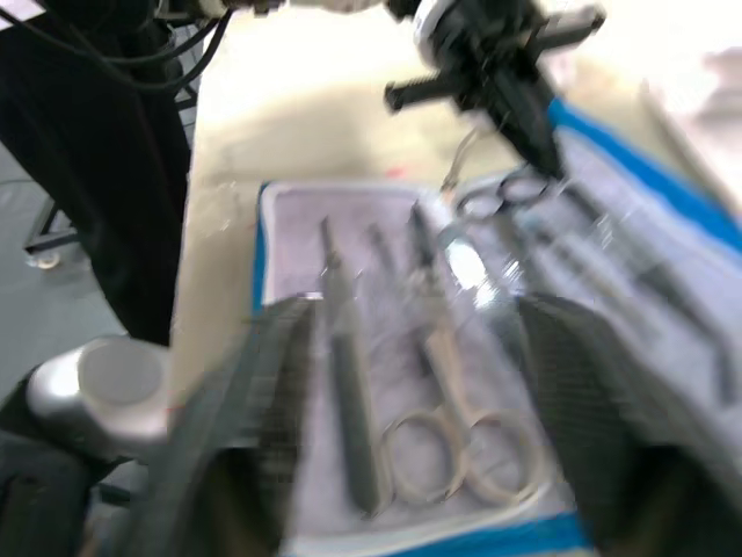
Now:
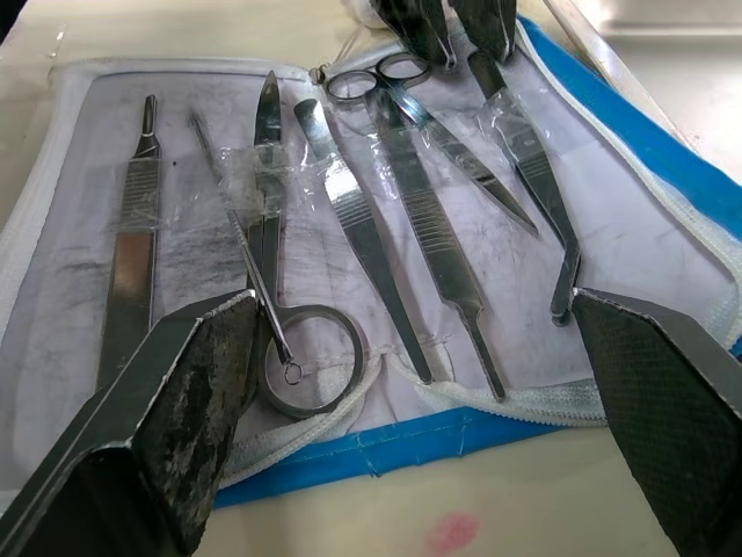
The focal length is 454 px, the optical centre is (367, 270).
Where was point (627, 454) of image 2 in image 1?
on the gripper
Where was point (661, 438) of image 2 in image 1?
on the gripper
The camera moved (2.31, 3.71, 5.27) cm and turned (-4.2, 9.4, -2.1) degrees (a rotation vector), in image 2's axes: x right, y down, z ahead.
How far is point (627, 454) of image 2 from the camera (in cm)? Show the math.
In image 1: it moves with the camera, so can't triangulate
Depth ≈ 7.6 cm
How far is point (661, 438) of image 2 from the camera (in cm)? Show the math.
In image 1: it moves with the camera, so can't triangulate
Depth ≈ 6.8 cm
